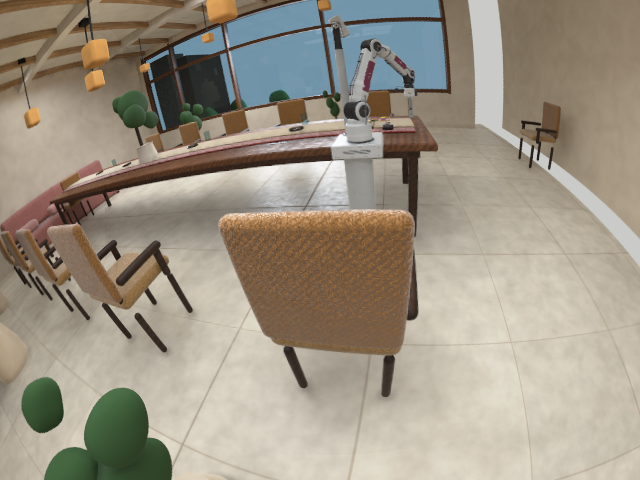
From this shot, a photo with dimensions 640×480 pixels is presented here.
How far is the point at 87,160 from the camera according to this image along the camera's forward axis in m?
4.869

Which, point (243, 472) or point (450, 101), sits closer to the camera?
point (243, 472)

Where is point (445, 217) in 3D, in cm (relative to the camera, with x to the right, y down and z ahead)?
(113.9, -20.4, 230.7)

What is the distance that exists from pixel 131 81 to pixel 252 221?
869.6 centimetres

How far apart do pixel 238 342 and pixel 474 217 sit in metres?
2.195

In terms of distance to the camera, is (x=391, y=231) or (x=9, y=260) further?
(x=9, y=260)

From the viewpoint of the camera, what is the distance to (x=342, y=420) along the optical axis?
1047mm

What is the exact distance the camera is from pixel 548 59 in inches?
103.52

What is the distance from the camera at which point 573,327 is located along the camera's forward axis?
1096 millimetres

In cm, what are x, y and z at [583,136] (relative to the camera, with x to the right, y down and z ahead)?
(359.8, -141.3, 231.1)

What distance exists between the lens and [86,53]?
5.513ft

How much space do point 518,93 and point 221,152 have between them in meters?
5.704

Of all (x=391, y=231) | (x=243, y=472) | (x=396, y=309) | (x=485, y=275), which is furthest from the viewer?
(x=485, y=275)

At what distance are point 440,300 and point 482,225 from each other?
1.023 m

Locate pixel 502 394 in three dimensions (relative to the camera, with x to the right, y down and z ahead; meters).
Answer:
(0.871, 0.737, 0.959)

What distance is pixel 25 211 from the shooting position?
10.191 ft

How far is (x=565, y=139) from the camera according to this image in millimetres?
2776

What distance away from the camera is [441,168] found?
3303 mm

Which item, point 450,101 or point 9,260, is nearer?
point 9,260

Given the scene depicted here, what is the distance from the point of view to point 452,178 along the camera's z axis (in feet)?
9.843

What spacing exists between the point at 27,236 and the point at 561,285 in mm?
3880

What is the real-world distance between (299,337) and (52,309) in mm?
3092

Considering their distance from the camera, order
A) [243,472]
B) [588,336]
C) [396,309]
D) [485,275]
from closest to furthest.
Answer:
1. [396,309]
2. [243,472]
3. [588,336]
4. [485,275]
